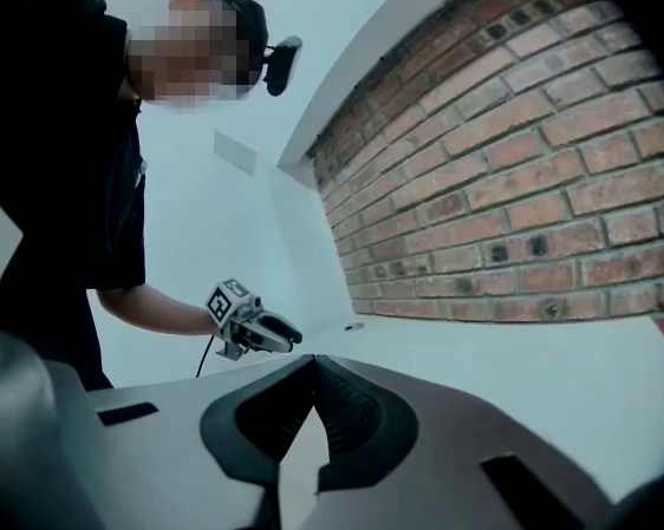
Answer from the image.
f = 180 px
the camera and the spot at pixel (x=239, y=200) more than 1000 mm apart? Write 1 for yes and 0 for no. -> 0
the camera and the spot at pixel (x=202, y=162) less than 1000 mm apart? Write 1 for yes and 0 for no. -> 1
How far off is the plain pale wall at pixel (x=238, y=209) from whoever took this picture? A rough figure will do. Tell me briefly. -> Roughly 675 mm.
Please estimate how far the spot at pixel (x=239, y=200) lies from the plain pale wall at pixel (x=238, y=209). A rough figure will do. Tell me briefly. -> ~46 mm
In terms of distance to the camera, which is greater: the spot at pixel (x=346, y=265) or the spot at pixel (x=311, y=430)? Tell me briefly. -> The spot at pixel (x=346, y=265) is the farther one.
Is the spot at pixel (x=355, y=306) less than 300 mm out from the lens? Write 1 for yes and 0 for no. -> 0
